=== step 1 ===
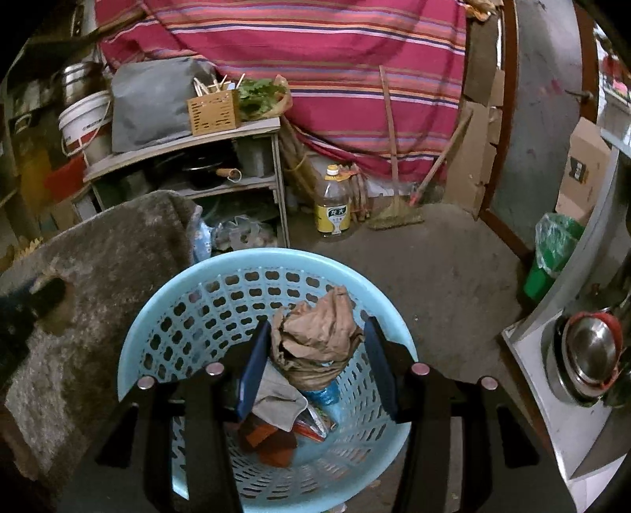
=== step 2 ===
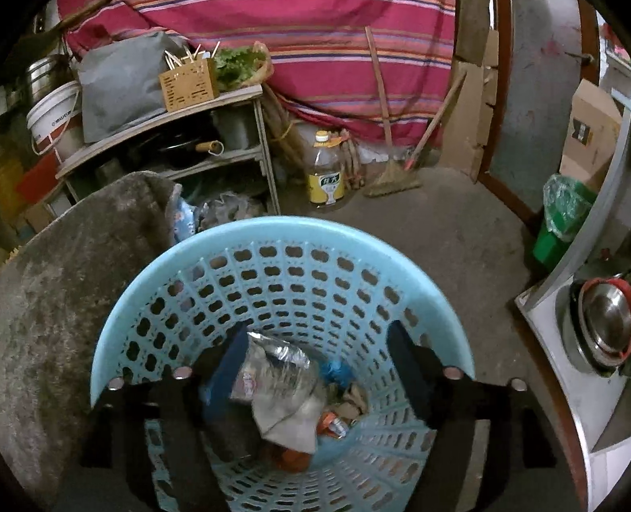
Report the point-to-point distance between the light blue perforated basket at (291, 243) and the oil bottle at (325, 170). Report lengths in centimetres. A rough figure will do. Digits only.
81

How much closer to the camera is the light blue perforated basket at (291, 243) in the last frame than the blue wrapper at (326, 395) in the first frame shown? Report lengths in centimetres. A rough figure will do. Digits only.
9

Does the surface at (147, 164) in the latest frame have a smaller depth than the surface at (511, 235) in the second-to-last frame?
yep

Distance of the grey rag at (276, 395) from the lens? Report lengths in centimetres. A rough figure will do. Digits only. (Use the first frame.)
27

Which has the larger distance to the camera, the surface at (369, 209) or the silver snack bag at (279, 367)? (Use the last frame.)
surface at (369, 209)

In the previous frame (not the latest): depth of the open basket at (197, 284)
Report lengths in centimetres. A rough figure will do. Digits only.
24

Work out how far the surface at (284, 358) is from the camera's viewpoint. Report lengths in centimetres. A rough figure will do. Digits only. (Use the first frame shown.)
10

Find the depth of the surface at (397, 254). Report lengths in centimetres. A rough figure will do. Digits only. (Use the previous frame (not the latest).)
103

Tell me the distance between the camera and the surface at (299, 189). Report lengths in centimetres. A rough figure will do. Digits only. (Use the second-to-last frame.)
109

